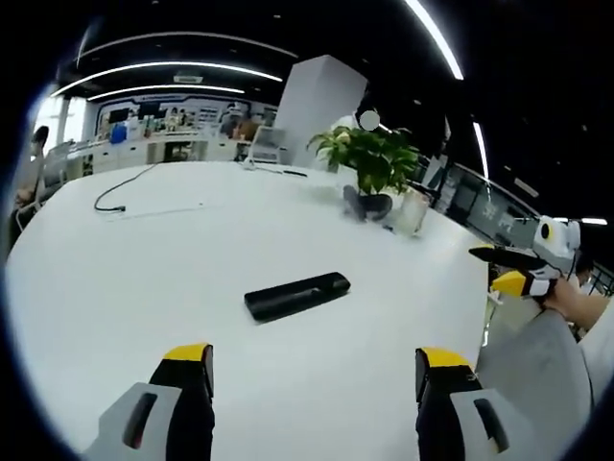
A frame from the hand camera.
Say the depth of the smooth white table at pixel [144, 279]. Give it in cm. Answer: Roughly 19.6 cm.
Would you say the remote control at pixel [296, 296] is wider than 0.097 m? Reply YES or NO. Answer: NO
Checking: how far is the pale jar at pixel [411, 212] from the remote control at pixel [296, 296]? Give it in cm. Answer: Roughly 50.3 cm.
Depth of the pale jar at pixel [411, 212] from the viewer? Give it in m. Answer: Its depth is about 0.591 m.
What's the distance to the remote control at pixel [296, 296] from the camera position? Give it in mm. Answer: 248 mm, roughly.
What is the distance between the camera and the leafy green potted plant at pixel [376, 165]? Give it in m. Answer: Its depth is about 0.593 m.
